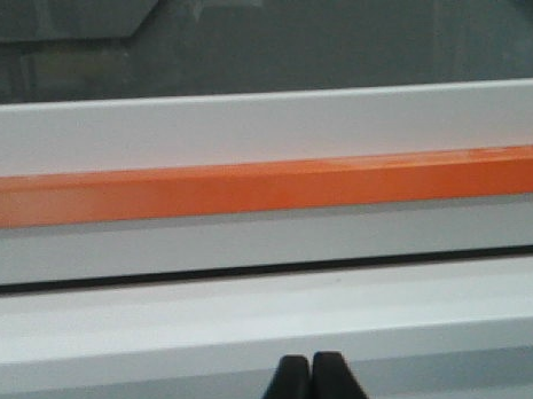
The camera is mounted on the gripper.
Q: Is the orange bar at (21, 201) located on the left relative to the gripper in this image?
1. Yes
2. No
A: 1
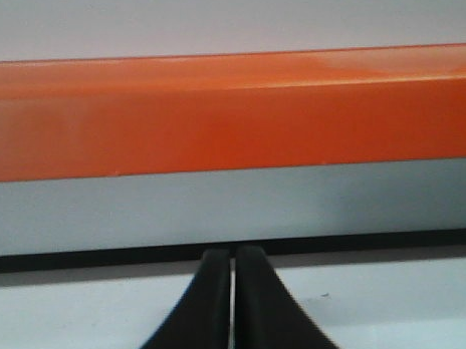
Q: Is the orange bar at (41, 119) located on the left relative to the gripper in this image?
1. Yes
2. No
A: 1
